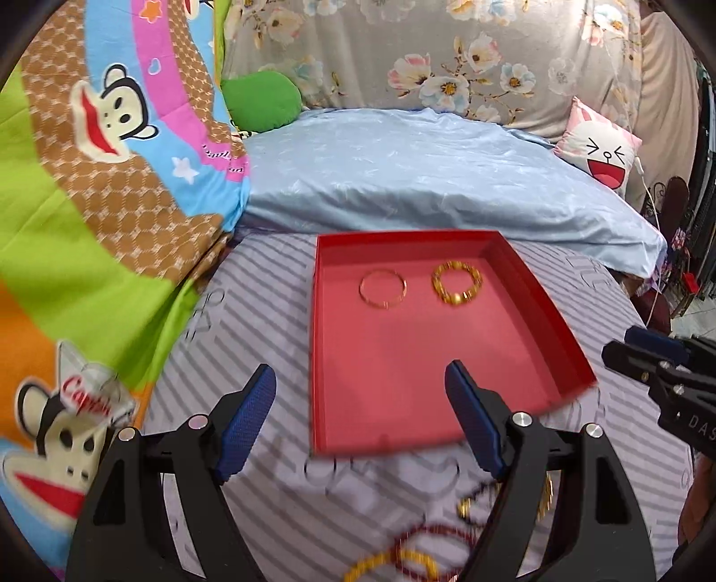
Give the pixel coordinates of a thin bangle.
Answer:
[383, 289]

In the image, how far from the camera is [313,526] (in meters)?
0.145

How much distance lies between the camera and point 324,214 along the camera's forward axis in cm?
46.3

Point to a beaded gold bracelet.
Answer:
(457,282)

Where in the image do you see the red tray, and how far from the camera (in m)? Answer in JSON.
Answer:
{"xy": [542, 291], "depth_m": 0.252}

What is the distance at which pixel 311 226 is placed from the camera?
18.72 inches

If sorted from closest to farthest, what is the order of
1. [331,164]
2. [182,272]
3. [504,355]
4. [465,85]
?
[504,355] → [182,272] → [331,164] → [465,85]

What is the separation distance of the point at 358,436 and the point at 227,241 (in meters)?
0.372

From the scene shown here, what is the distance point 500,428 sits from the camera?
2.67 inches

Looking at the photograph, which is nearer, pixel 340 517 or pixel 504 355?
pixel 340 517

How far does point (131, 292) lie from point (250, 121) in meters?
0.796

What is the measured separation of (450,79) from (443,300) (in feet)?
3.534

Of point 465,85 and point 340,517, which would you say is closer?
point 340,517

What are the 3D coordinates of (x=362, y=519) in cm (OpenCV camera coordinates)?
(0.3, 16.7, 15.1)

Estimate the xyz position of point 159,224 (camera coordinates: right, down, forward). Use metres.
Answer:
(-0.294, -0.098, 0.320)

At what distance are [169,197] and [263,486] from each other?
40.5 centimetres

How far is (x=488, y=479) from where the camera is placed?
0.164 meters

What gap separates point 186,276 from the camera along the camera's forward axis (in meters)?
0.327

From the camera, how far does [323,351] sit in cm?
25.8

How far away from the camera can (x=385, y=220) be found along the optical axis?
0.473 m
